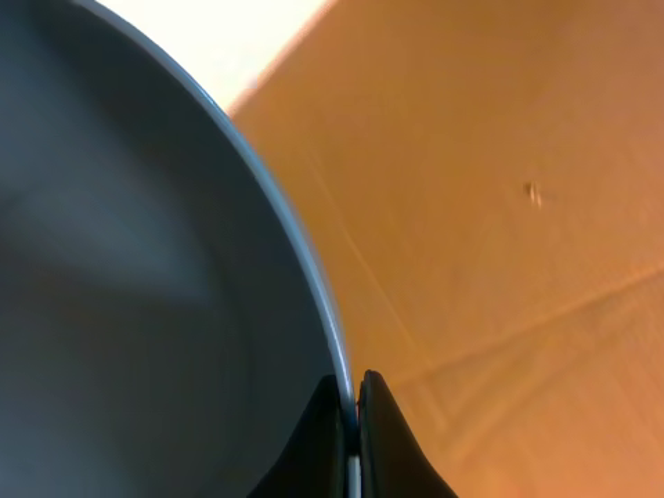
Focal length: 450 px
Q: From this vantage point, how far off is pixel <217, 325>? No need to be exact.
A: ~14 centimetres
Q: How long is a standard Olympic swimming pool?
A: A standard Olympic swimming pool is 50 metres long.
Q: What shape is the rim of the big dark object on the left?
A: The rim is a smooth, rounded curve.
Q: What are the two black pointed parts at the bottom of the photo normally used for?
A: Gripping and holding things
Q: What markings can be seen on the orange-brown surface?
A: It has faint lines and a small dark mark.
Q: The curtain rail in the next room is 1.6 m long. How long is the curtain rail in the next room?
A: The curtain rail is 1.6 m long.
